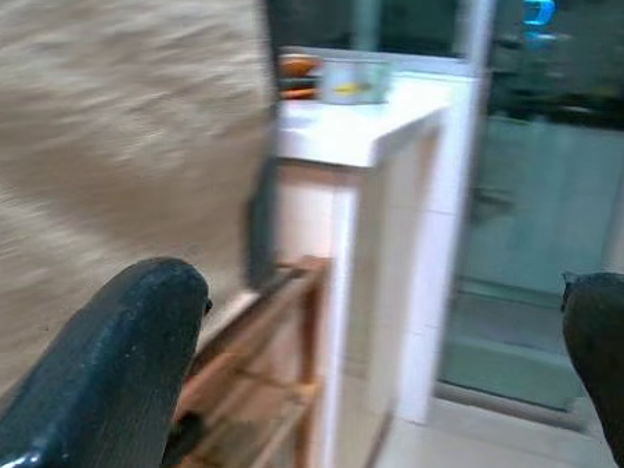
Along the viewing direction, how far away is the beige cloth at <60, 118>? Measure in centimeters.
Roughly 27.8cm.
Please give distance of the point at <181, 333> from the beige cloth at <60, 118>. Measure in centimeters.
Around 22.6cm.
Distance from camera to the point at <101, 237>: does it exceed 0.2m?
yes
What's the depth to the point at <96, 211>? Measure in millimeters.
Roughly 312mm from the viewpoint.
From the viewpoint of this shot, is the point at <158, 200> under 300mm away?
no
